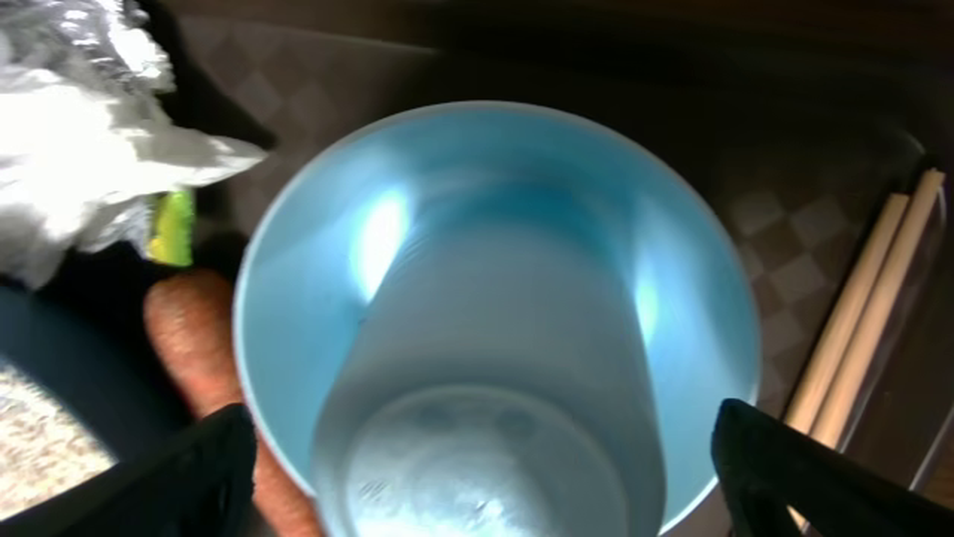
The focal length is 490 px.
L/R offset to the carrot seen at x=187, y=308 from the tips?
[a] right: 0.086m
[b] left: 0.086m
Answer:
[b] left: 0.086m
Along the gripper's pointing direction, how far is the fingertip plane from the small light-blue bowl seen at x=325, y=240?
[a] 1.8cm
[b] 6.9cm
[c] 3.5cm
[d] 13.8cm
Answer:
[c] 3.5cm
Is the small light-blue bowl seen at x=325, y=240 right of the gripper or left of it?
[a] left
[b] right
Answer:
[a] left
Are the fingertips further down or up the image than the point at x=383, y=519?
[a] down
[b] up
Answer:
[b] up
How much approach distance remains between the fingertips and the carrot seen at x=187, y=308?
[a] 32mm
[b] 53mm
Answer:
[b] 53mm
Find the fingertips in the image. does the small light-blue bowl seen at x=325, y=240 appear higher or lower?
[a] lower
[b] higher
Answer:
[b] higher
